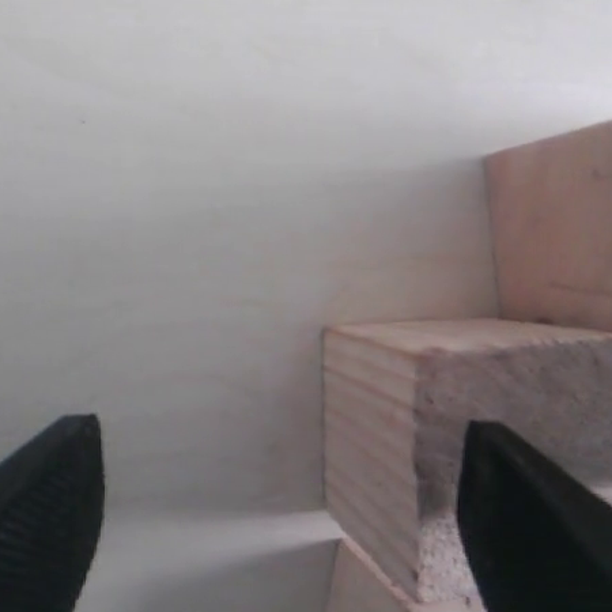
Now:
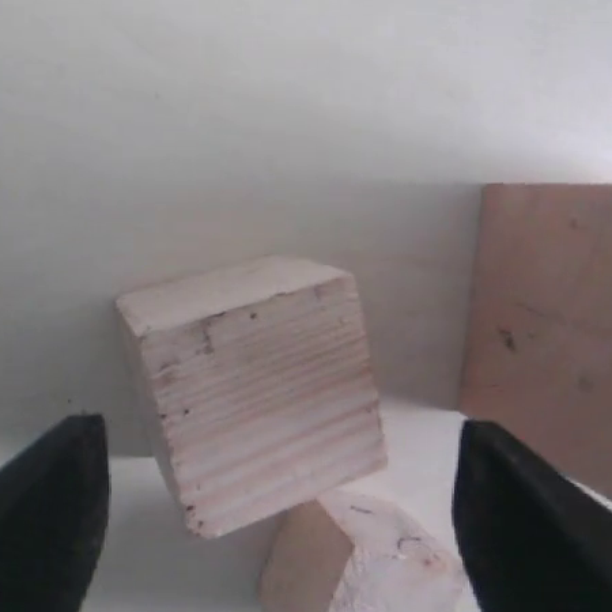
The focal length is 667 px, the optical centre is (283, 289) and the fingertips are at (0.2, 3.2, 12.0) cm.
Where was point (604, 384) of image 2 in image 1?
out of view
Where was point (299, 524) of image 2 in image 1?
[347, 586]
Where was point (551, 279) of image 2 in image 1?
[584, 245]
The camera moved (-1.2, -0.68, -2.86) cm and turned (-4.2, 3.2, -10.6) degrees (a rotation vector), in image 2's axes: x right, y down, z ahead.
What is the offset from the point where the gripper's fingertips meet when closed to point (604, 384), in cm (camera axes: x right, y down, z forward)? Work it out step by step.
Same point in image 1: out of view, so can't triangulate
Estimated depth ≈ 17.1 cm
Right of the camera = (x - centre x) × depth / focal length = (604 - 283) × 17.1 / 667 = 8.2 cm
Down from the camera = (y - centre y) × depth / focal length = (384 - 289) × 17.1 / 667 = 2.4 cm
From the fingertips = (right, down, depth) - fingertips = (8.2, 2.4, 17.1) - (0.2, 3.2, 12.0) = (8.0, -0.8, 5.1) cm
Between the fingers? no
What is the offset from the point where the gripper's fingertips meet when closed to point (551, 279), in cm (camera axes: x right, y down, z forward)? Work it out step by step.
Same point in image 1: (584, 245)
Lens distortion: small
Corrected for the turn = (584, 245) rotated by (4.2, -3.2, 10.6) degrees = (549, 249)
Parallax in y = 249 - 279 = -30 px
Pixels from centre = 249 - 289 = -40 px
Depth = (focal length × move down - pixels from centre × move ahead) / parallax = (667 × (-0.68) - (-40) × (-2.86)) / (-30) = (-453.56 - 114.4) / (-30) = -567.96 / (-30) = 18.9 cm
Right of the camera = (x - centre x) × depth / focal length = (551 - 283) × 18.9 / 667 = 7.6 cm
Down from the camera = (y - centre y) × depth / focal length = (279 - 289) × 18.9 / 667 = -0.3 cm
From the fingertips = (right, down, depth) - fingertips = (7.6, -0.3, 18.9) - (0.2, 3.2, 12.0) = (7.4, -3.5, 6.9) cm
Between the fingers? no
